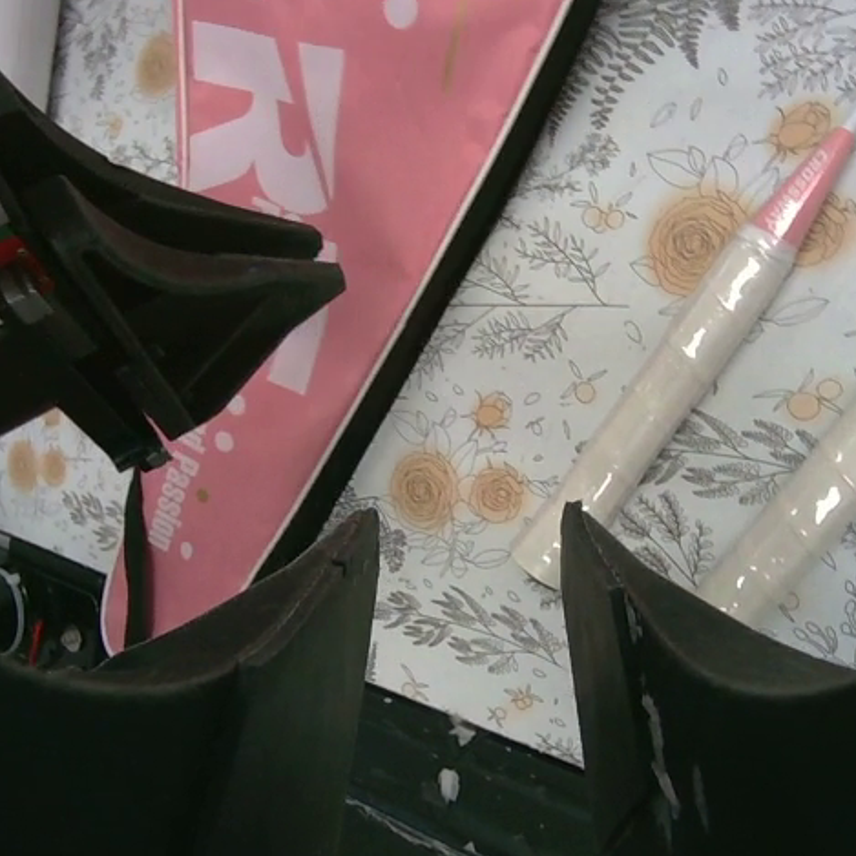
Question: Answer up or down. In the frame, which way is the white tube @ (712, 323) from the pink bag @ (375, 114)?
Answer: down

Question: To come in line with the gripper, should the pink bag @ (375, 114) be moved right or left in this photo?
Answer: right

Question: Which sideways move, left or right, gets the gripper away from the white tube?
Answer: left

